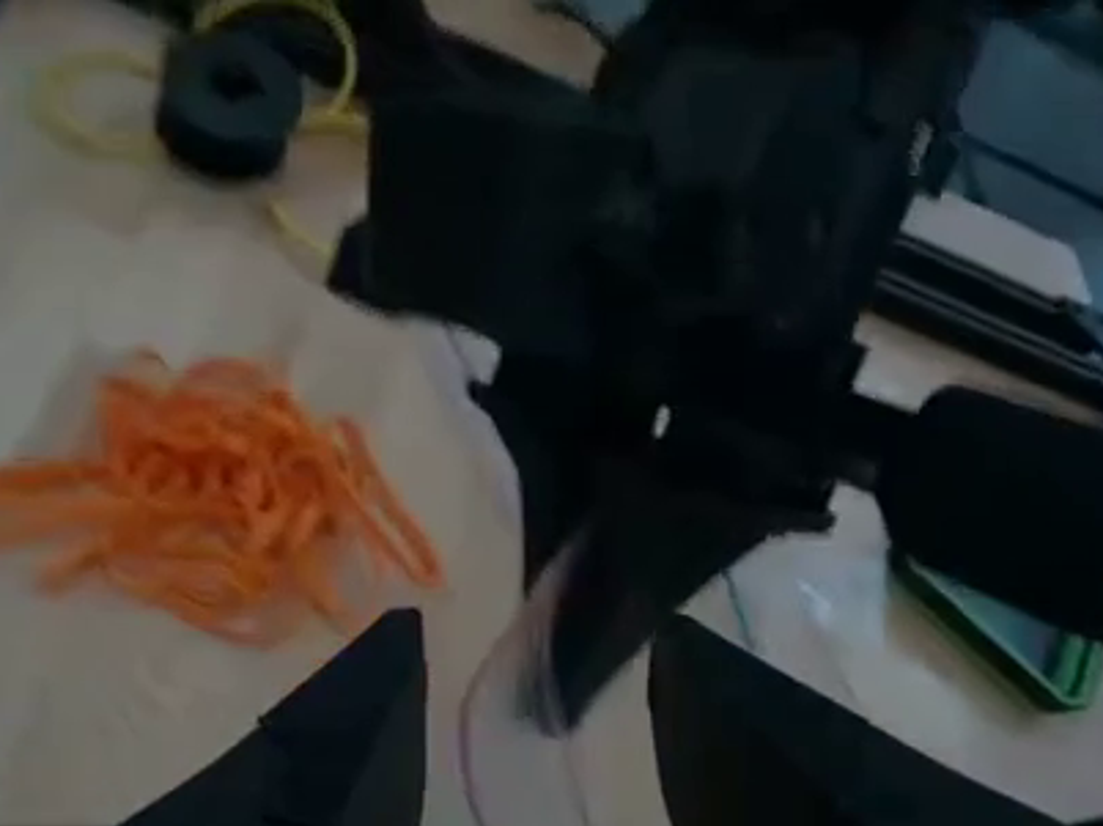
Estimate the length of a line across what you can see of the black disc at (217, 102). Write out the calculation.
Real size ≈ 6.1 cm
Endpoints: (162, 84), (293, 128)
Size in pixels = √((293 - 162)² + (128 - 84)²) = 138 px
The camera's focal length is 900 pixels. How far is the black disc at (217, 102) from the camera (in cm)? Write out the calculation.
Depth = focal length × real size / size in pixels = 900 × 6.1 / 138 = 39.8 cm
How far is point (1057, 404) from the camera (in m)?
0.581
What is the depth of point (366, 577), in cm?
35.3
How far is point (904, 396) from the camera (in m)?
0.533
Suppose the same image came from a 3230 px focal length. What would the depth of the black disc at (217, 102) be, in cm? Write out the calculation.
Depth = focal length × real size / size in pixels = 3230 × 6.1 / 138 = 142.8 cm
